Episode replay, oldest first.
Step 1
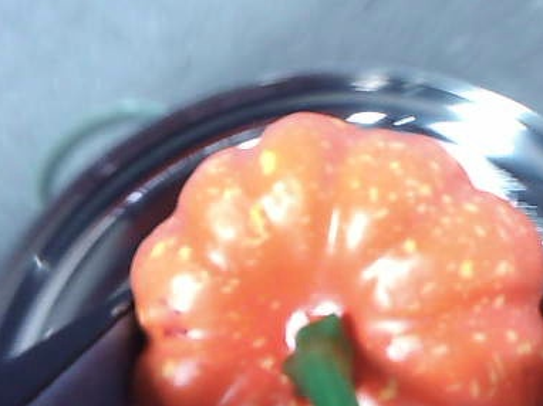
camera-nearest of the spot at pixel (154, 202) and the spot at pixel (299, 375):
spot at pixel (299, 375)
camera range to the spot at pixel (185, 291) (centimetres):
10
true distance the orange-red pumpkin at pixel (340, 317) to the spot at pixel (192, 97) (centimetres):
37
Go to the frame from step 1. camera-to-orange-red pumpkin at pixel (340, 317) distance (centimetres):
10
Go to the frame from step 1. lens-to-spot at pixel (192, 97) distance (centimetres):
45
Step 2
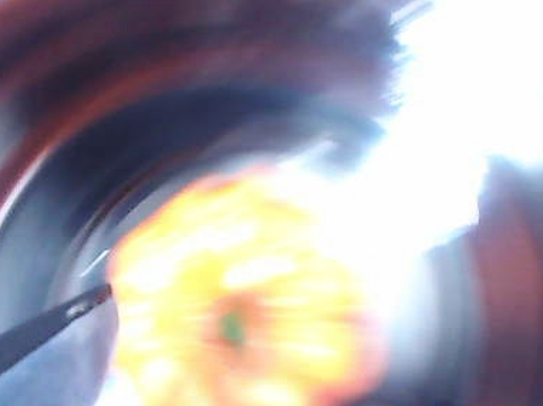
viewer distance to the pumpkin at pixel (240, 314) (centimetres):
17
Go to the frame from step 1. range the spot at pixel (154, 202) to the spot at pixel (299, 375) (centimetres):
18
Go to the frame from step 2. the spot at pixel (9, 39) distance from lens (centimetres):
22
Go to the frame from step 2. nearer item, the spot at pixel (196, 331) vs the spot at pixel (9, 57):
spot at pixel (196, 331)
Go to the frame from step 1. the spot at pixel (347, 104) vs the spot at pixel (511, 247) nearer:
spot at pixel (511, 247)
